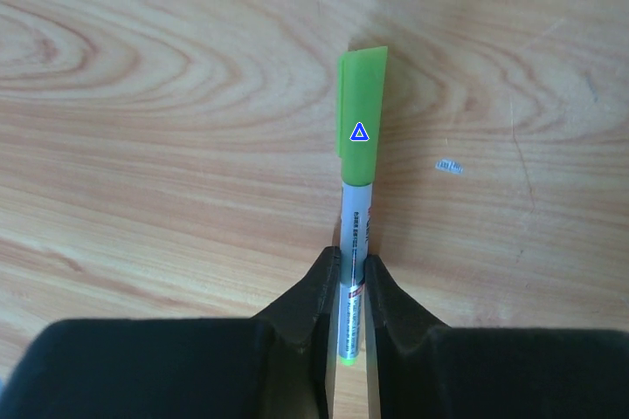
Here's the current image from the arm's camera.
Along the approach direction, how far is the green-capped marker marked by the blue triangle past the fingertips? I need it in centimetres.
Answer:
1.4
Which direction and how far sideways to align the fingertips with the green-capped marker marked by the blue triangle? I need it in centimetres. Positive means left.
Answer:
-0.2
